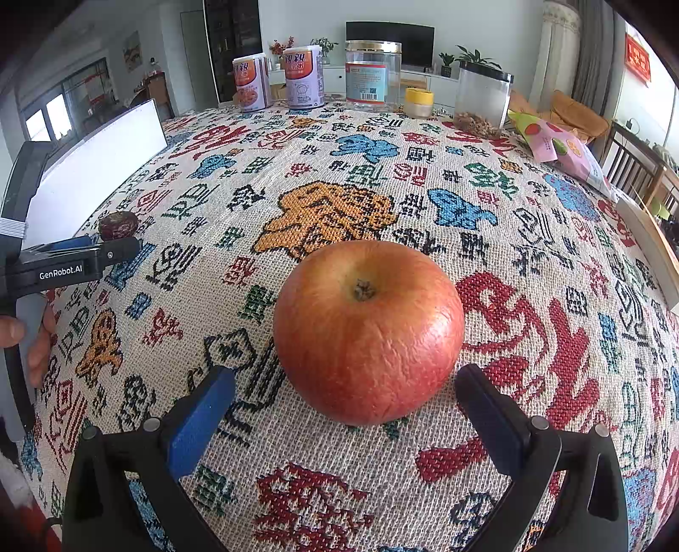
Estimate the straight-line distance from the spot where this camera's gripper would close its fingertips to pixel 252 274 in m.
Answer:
0.074

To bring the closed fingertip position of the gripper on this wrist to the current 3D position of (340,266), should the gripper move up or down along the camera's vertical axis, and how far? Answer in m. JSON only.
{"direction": "up", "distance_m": 0.045}

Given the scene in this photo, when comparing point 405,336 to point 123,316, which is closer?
point 405,336

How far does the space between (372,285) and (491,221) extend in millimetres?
153

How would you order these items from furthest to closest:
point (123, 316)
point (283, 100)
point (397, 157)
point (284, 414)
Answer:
point (283, 100) → point (397, 157) → point (123, 316) → point (284, 414)

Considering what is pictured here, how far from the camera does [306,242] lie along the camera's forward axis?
162 mm

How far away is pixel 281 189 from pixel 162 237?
10.9cm

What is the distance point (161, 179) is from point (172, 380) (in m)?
0.272

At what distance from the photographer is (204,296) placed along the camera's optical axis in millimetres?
139

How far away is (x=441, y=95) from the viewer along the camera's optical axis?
1844 millimetres

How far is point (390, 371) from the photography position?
0.069 meters

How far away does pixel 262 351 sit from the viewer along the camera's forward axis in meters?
0.120

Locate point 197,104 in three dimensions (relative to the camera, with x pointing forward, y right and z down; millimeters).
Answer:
(2842, -2298, -2958)

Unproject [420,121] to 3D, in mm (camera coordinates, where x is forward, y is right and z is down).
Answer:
(322, 117, -259)

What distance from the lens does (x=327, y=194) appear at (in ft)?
0.636

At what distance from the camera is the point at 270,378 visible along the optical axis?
11.2 centimetres

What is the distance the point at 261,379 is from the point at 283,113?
0.418m

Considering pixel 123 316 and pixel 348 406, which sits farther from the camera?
pixel 123 316

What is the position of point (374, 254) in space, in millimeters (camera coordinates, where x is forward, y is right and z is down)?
(90, 11, -13)

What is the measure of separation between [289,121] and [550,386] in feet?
1.385

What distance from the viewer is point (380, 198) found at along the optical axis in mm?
191

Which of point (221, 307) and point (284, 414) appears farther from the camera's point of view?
point (221, 307)

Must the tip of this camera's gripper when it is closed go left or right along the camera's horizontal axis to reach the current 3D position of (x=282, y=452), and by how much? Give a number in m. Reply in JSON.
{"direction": "left", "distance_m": 0.026}

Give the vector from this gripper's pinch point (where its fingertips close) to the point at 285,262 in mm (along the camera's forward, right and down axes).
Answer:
(24, -36, -54)

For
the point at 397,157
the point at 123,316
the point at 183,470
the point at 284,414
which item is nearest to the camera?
the point at 183,470

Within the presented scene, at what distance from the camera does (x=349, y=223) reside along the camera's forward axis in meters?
0.172

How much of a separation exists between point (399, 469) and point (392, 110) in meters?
0.455
